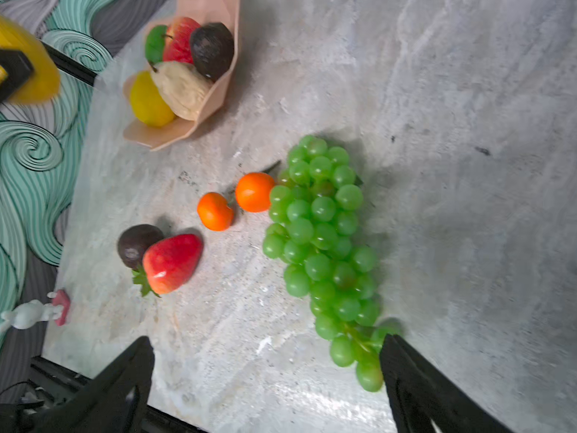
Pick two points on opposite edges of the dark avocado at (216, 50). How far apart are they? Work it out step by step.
Real size ≈ 4.8 cm
Opposite edges: (191, 55), (234, 47)
Size in pixels = √((234 − 191)² + (55 − 47)²) = 44 px
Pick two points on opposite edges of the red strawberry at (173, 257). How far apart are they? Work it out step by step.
Real size ≈ 5.4 cm
Opposite edges: (167, 238), (182, 284)
Size in pixels = √((182 − 167)² + (284 − 238)²) = 48 px
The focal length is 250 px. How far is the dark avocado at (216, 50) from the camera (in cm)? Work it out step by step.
Depth = focal length × real size / size in pixels = 250 × 4.8 / 44 = 27.3 cm
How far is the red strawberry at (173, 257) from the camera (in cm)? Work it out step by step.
Depth = focal length × real size / size in pixels = 250 × 5.4 / 48 = 28.1 cm
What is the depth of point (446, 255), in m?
0.172
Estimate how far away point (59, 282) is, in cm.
58.7
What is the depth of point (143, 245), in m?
0.322
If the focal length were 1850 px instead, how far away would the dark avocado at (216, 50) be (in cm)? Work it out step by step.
Depth = focal length × real size / size in pixels = 1850 × 4.8 / 44 = 201.8 cm
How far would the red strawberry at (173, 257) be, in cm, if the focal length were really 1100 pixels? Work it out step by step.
Depth = focal length × real size / size in pixels = 1100 × 5.4 / 48 = 123.8 cm
